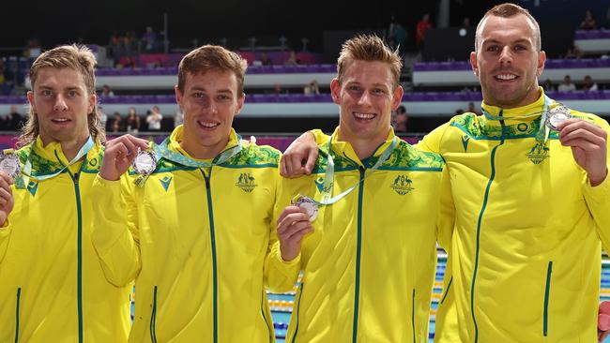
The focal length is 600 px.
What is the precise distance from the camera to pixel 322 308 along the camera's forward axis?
2.20 meters

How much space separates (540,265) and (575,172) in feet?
1.21

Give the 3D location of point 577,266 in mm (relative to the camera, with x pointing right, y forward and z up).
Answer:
(992, 2174, -347)

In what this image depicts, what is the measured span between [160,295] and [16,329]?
0.61 metres

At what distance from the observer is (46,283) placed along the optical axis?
2.35 m

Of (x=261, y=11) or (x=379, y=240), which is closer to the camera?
(x=379, y=240)

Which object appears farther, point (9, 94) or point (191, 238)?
point (9, 94)

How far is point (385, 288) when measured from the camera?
2207mm

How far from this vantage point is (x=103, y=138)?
8.76 ft

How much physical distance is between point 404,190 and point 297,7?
64.9 feet

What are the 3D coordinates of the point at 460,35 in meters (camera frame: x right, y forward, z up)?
(4.12, 15.85, 3.62)

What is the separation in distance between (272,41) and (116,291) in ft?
60.5

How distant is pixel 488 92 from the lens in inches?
93.7

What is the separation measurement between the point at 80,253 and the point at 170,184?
1.51 ft

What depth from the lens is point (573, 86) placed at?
13711 mm

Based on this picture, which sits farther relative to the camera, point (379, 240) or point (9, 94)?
point (9, 94)

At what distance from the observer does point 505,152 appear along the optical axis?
2291mm

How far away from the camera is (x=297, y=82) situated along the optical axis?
17.4 m

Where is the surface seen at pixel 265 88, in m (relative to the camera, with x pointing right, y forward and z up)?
(-1.18, 17.70, 2.46)

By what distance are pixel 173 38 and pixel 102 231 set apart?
2108 centimetres

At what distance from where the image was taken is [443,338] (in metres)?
2.38
